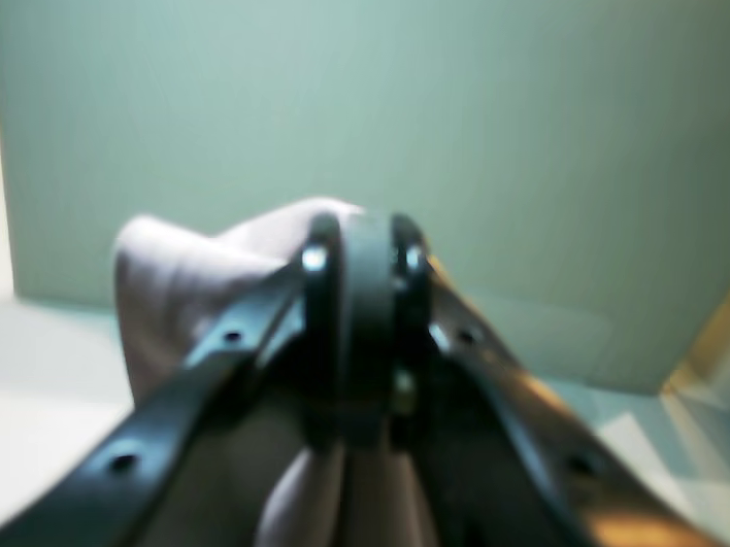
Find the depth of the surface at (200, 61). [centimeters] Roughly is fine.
Approx. 46 centimeters
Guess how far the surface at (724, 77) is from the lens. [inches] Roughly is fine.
Approx. 19 inches
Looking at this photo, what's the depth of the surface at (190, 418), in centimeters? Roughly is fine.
Approx. 7 centimeters
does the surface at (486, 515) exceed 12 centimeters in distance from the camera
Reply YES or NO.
NO
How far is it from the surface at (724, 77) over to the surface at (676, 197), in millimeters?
Approx. 112 millimeters
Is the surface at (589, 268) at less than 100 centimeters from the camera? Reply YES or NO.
YES
